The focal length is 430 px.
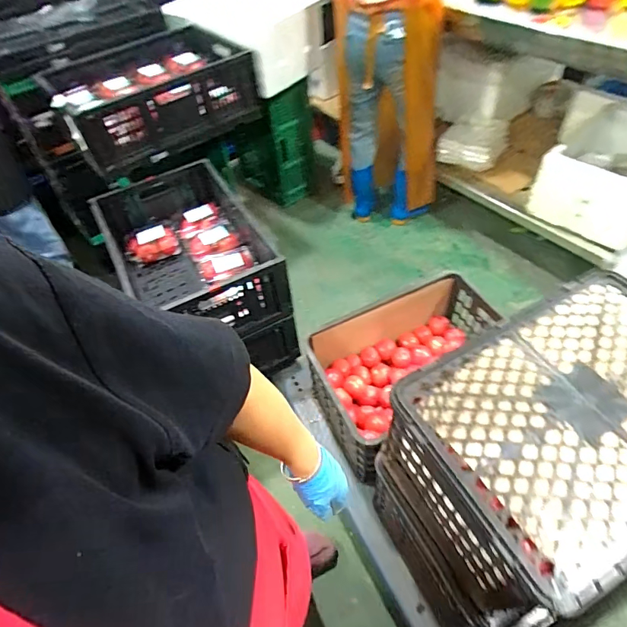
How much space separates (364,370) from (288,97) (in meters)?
1.114

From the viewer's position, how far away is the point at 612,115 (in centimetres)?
163.6

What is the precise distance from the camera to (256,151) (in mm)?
2077

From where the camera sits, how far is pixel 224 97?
56.11 inches

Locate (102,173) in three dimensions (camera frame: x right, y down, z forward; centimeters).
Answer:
(-68.0, -45.2, 139.0)

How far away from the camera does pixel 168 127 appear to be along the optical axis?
1.339 meters

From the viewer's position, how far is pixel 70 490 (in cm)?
17.2

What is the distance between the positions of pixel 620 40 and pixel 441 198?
79.9 cm

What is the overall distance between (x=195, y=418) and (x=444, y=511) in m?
0.558

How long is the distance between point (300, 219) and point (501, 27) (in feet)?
3.581

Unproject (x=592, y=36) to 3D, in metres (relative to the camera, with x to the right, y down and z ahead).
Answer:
(0.861, -0.857, 1.334)

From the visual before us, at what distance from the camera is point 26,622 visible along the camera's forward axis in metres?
0.158

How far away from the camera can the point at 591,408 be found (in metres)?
0.624

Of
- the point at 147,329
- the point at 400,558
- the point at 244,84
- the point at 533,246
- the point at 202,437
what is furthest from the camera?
the point at 533,246

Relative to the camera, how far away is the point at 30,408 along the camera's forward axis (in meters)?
0.169

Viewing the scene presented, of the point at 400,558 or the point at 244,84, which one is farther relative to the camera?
the point at 244,84

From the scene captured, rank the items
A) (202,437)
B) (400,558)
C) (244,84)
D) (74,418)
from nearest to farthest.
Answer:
1. (74,418)
2. (202,437)
3. (400,558)
4. (244,84)

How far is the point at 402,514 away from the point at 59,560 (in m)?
0.845

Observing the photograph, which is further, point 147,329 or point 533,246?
point 533,246

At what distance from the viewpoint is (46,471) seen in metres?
0.167

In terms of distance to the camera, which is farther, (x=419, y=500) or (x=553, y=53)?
(x=553, y=53)

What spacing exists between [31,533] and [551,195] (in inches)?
69.68

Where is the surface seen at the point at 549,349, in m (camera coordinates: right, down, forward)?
(0.380, 0.058, 0.694)
